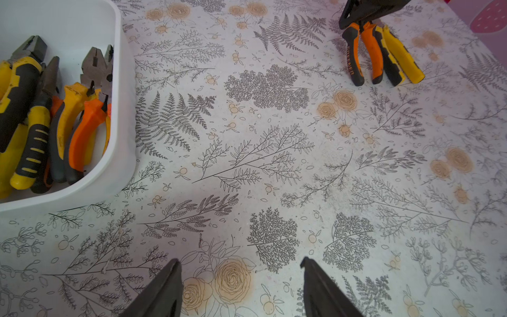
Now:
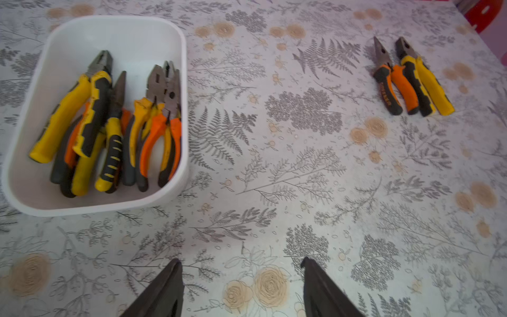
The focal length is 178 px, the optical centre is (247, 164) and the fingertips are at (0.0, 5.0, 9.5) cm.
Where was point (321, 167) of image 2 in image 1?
[287, 146]
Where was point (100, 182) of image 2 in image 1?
[17, 179]
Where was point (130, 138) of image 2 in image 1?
[58, 127]
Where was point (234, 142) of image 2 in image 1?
[189, 127]
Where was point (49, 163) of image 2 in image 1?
out of view
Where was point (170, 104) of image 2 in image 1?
[108, 87]
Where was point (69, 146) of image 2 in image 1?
out of view
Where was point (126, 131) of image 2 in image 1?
[54, 120]
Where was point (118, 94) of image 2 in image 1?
[46, 81]
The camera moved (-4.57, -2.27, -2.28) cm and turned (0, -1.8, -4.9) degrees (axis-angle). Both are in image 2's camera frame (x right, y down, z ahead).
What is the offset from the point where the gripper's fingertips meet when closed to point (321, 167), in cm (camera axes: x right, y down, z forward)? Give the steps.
In image 1: (287, 146)
Lens distortion: small
Without the rotation = (287, 146) rotated by (0, 1.8, 4.9) degrees = (294, 150)
Disparity in x = 294 - 321 = -27 px
Pixels from centre = 294 - 247 = 47 px
Depth = (focal length · move right - pixels from centre · move ahead) / disparity = (178 · (-4.57) - 47 · (-2.28)) / (-27) = (-813.46 - (-107.16)) / (-27) = -706.3 / (-27) = 26.2 cm
Right of the camera = (x - centre x) · depth / focal length = (321 - 247) · 26.2 / 178 = 10.9 cm
Down from the camera = (y - centre y) · depth / focal length = (167 - 164) · 26.2 / 178 = 0.4 cm
From the fingertips = (right, down, depth) - fingertips = (10.9, 0.4, 26.2) - (0.0, 5.0, 9.5) = (10.9, -4.6, 16.7) cm
If I closed now, would that point be between the fingertips? no
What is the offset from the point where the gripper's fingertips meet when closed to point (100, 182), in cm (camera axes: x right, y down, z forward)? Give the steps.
In image 1: (17, 179)
Lens distortion: small
Without the rotation = (17, 179) rotated by (0, 1.8, 4.9) degrees = (31, 160)
Disparity in x = 31 - 100 = -69 px
Pixels from centre = 31 - 247 = -216 px
Depth = (focal length · move right - pixels from centre · move ahead) / disparity = (178 · (-4.57) - (-216) · (-2.28)) / (-69) = (-813.46 - 492.48) / (-69) = -1305.94 / (-69) = 18.9 cm
Right of the camera = (x - centre x) · depth / focal length = (100 - 247) · 18.9 / 178 = -15.6 cm
Down from the camera = (y - centre y) · depth / focal length = (182 - 164) · 18.9 / 178 = 1.9 cm
From the fingertips = (right, down, depth) - fingertips = (-15.6, 1.9, 18.9) - (0.0, 5.0, 9.5) = (-15.6, -3.1, 9.4) cm
If I closed now, would that point be between the fingertips? no
